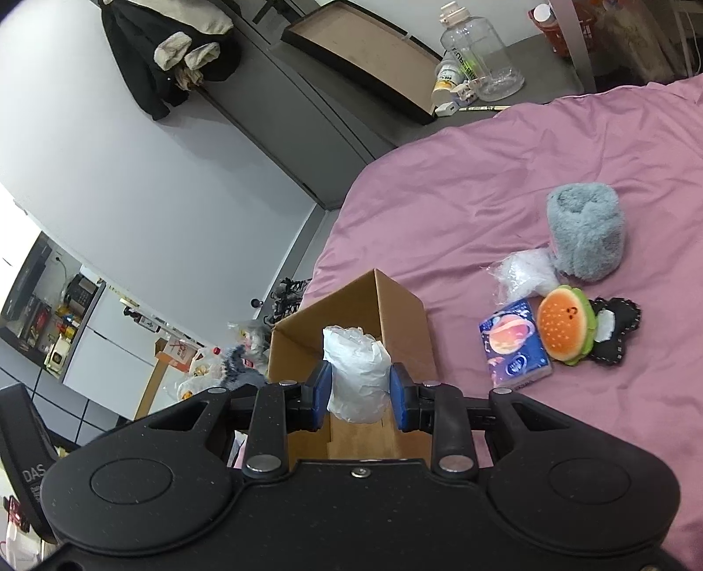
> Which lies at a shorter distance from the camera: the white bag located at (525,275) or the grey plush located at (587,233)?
the grey plush
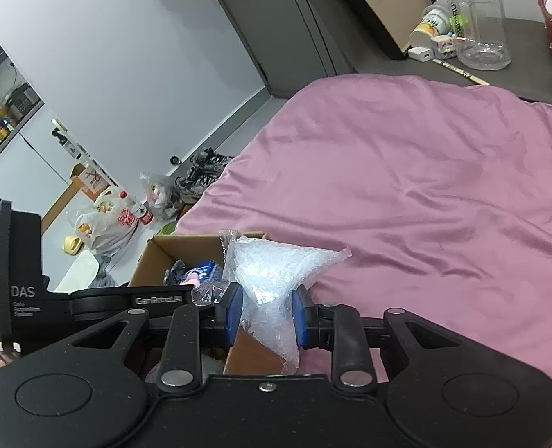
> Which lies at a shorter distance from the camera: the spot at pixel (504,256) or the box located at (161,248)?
the spot at pixel (504,256)
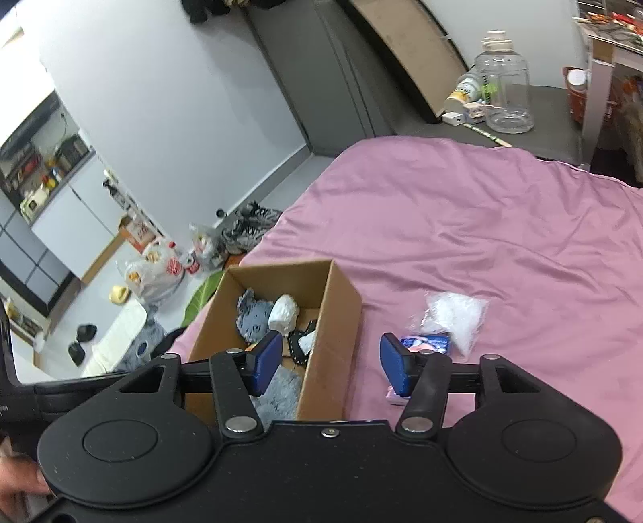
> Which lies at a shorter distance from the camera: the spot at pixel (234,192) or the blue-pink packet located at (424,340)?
the blue-pink packet located at (424,340)
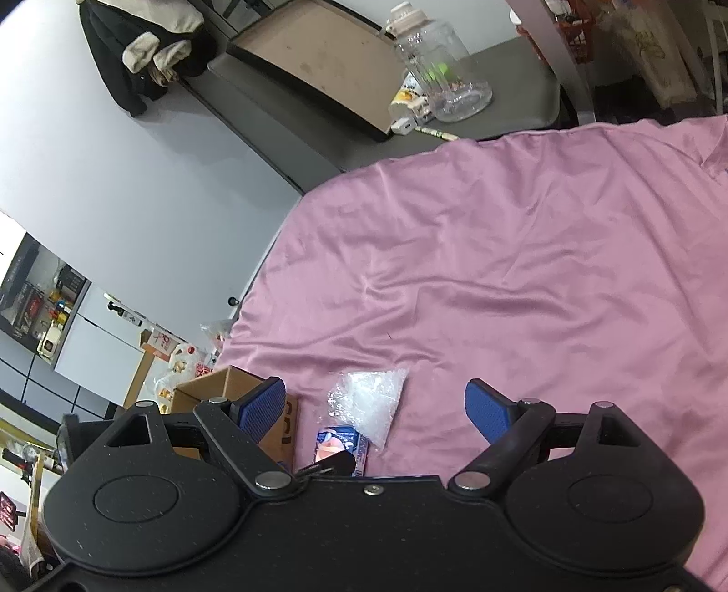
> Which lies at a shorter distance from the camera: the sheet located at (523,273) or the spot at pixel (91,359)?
the sheet located at (523,273)
